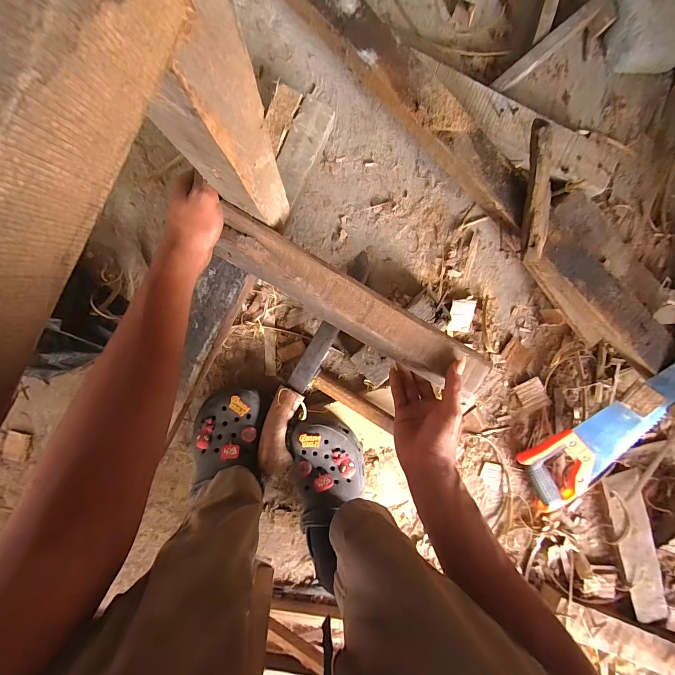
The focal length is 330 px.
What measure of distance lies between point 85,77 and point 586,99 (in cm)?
72.4

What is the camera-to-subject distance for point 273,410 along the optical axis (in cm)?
48.8

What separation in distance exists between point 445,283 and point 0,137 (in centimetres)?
53.7

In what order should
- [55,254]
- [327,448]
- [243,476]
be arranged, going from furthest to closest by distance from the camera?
[327,448]
[243,476]
[55,254]

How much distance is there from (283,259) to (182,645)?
0.315m

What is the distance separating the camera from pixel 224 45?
0.137 m

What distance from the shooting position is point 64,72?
8.4cm

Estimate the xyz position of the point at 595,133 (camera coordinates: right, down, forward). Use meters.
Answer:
(0.422, -0.334, 0.541)

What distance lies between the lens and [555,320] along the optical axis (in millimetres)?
557

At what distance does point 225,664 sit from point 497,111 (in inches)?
25.91

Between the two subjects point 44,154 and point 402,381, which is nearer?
point 44,154

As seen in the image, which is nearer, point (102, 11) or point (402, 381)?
point (102, 11)

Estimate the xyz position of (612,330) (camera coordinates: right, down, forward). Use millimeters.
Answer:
(416, -11, 500)

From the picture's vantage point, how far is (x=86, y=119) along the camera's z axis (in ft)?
0.316

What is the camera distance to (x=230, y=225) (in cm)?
36.2

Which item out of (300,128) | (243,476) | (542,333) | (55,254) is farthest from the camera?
(542,333)

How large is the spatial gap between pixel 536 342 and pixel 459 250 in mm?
216

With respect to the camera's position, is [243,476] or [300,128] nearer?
[243,476]

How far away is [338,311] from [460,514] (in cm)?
24.9

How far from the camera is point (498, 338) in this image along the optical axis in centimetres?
56.4

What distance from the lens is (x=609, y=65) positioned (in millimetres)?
533

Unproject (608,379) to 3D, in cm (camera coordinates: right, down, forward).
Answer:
(47.3, 7.4, 57.6)

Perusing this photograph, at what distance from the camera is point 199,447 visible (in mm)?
479
